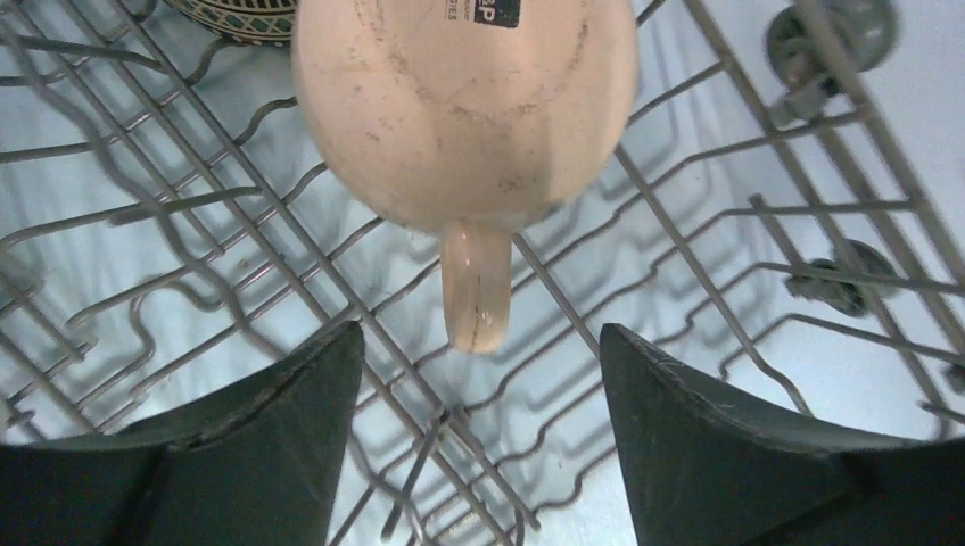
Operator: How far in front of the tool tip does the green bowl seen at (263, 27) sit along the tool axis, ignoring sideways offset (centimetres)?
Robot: ~8.8 centimeters
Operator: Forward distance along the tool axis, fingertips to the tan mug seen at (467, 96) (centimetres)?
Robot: ~2.0 centimeters
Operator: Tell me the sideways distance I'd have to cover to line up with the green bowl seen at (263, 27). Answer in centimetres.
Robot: 7.2 centimeters to the left
